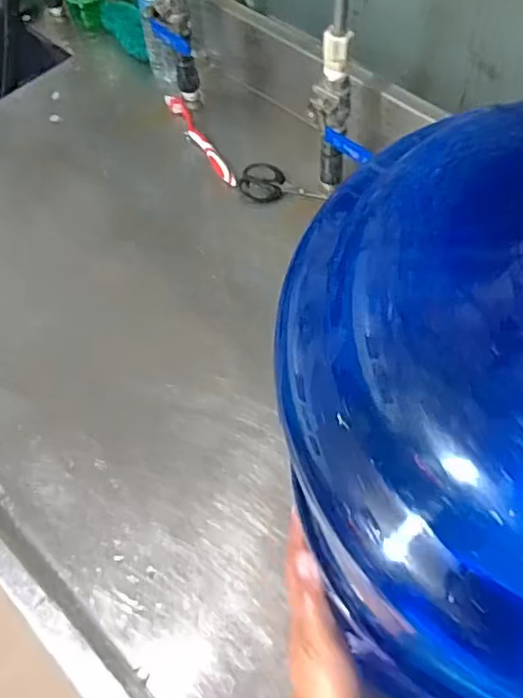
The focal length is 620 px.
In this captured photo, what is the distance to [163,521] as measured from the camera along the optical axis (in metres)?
0.573

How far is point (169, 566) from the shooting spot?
1.803 feet

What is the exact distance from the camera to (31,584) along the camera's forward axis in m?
0.532

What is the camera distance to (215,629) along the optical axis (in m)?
0.523

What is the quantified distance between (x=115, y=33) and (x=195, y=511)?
71.5cm

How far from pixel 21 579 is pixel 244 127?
66.1 centimetres

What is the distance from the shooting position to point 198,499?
1.936ft

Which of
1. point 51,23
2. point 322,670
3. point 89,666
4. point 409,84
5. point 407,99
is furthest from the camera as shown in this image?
point 51,23

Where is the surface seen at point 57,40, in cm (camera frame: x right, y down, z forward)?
(-31.2, -47.3, 92.6)

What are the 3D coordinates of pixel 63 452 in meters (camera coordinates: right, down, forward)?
(-0.192, 0.099, 0.609)

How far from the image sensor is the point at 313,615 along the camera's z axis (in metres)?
0.388

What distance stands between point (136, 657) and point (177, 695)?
0.043m

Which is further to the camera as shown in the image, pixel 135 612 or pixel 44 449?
pixel 44 449

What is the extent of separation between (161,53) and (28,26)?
0.289m

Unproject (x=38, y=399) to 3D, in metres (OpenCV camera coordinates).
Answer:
(-0.230, 0.052, 0.644)

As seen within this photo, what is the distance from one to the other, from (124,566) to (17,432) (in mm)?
179

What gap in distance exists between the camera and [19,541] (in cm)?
55.6

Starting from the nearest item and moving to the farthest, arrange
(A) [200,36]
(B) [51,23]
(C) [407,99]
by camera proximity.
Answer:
(C) [407,99]
(A) [200,36]
(B) [51,23]

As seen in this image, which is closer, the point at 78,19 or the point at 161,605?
the point at 161,605

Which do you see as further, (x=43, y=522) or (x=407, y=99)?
(x=407, y=99)

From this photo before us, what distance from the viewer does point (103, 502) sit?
57.8 centimetres

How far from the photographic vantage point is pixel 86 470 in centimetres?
59.9

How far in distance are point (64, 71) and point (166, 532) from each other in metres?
0.707
